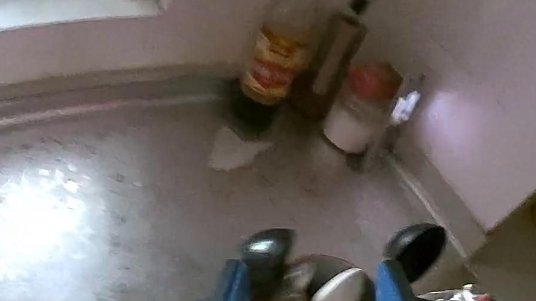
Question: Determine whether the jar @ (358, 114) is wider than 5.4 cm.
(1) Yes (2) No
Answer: 1

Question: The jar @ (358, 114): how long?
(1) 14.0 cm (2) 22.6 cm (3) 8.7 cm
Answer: 1

